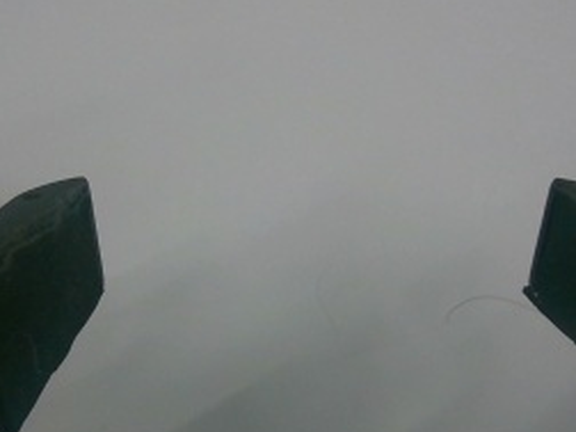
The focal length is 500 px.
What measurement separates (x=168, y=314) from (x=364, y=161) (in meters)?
0.085

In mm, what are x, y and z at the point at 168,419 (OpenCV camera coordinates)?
(-29, 50, 119)

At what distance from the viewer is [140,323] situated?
136 mm

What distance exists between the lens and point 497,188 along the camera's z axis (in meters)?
0.167

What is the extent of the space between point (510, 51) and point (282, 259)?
147 millimetres

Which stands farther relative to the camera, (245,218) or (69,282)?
(245,218)

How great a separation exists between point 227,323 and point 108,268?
0.041m

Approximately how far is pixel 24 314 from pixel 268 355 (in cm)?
7.2

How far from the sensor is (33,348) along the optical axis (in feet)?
0.236

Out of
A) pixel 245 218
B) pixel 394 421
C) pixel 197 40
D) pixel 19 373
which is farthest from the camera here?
pixel 197 40

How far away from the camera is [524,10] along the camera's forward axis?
238 mm

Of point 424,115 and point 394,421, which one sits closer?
point 394,421

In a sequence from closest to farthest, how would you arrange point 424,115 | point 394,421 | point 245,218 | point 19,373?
point 19,373, point 394,421, point 245,218, point 424,115

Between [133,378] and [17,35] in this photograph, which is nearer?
[133,378]

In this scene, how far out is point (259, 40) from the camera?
22.4cm

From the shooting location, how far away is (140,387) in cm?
12.5

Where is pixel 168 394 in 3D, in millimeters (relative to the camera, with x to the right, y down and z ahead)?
(-30, 45, 123)

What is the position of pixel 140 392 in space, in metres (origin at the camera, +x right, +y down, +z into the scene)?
(-0.037, 0.044, 0.124)

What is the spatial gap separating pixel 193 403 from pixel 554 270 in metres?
0.087

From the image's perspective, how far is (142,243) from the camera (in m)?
0.154

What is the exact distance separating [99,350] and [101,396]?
0.042ft

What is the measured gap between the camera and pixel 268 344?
13.2 centimetres

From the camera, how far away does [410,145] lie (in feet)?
0.592
